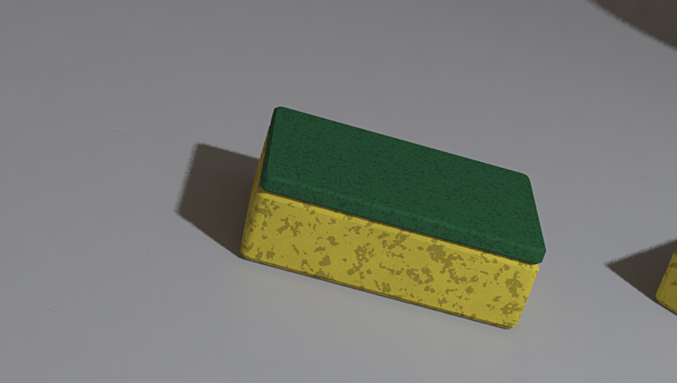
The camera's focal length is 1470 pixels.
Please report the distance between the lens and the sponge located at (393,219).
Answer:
47.5 cm.
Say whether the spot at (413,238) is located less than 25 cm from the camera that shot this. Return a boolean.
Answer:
False
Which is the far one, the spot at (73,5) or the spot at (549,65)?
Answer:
The spot at (549,65).
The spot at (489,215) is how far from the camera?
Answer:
49.1 cm.
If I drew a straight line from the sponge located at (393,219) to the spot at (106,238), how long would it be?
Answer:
9.2 cm.
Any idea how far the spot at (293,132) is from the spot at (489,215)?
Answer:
7.4 cm.
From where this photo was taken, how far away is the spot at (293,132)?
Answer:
50.8 cm.
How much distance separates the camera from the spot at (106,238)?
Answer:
47.0 cm.
